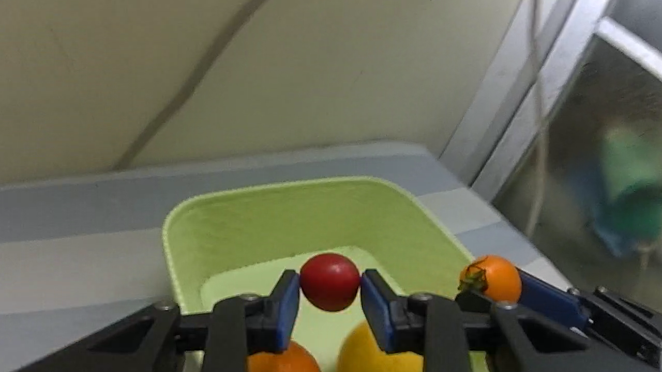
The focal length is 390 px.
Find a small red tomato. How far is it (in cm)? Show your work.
Location: (331, 281)
Endpoints: (329, 252), (329, 312)
Apparent size = 312 - 252 = 60 px
Actual size ≈ 2.3 cm
Distance = focal length × actual size / apparent size = 390 × 2.3 / 60 = 14.9 cm
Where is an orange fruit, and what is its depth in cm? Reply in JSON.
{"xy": [284, 368], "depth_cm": 15.0}
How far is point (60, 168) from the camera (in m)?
0.250
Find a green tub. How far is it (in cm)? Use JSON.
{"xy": [275, 217], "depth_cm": 24.0}
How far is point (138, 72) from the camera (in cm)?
24.5
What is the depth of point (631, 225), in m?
0.385
